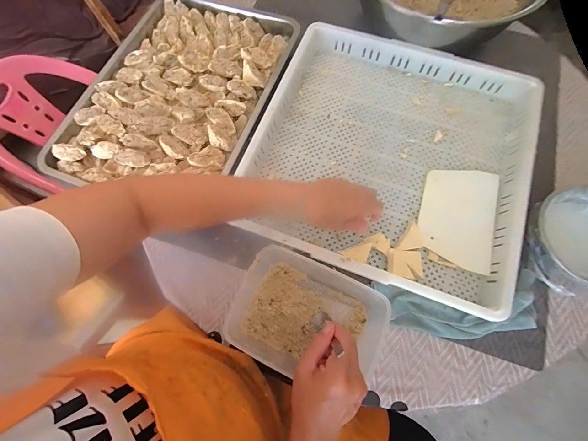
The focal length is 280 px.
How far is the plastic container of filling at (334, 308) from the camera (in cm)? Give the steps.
Edge pixels: (237, 290), (378, 354)
Actual size ≈ 23.6 cm
Apparent size = √((378 - 237)² + (354 - 290)²) = 155 px
Distance from the camera = focal length · actual size / apparent size = 280 · 23.6 / 155 = 42.6 cm
